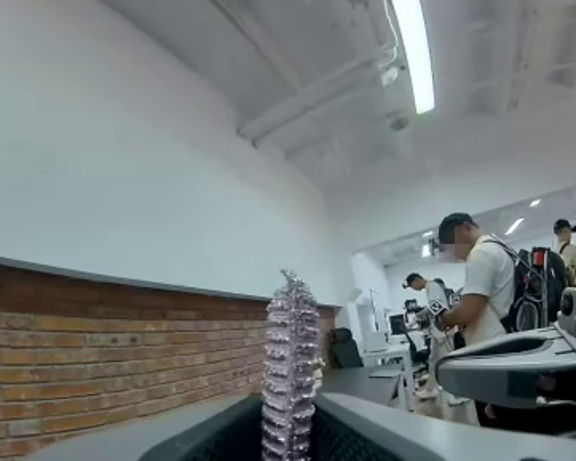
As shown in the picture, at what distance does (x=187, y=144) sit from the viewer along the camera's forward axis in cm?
138.5

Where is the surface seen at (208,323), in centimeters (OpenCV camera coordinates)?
(-44.4, 50.3, 122.7)

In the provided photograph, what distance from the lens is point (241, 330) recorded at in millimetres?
1438

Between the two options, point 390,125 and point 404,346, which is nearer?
point 390,125

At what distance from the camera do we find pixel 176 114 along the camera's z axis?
1375 mm

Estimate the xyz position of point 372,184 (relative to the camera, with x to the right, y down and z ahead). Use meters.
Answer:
(1.141, -0.648, 3.240)

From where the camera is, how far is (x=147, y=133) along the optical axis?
113.6cm

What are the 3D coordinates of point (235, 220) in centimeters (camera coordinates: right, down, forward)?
(-33.8, -6.6, 155.0)

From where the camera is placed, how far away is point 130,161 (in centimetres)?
98.9

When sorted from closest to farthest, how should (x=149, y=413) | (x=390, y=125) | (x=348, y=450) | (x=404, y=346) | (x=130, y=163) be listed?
(x=348, y=450), (x=149, y=413), (x=130, y=163), (x=390, y=125), (x=404, y=346)

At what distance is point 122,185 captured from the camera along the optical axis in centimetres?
92.0

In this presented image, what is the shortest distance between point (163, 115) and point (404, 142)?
2.760 meters

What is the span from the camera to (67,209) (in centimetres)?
68.6

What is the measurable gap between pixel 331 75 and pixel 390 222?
196.1 cm

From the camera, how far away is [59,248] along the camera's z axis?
622 mm

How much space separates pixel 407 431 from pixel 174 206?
126.0cm

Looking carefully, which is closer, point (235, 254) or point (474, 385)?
point (474, 385)

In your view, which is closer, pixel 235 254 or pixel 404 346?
pixel 235 254

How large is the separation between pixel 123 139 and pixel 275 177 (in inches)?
58.42

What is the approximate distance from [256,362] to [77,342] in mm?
1082

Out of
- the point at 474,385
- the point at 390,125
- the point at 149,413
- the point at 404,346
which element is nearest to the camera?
the point at 474,385

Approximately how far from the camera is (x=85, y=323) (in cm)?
70.1

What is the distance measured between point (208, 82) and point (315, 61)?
0.887 metres
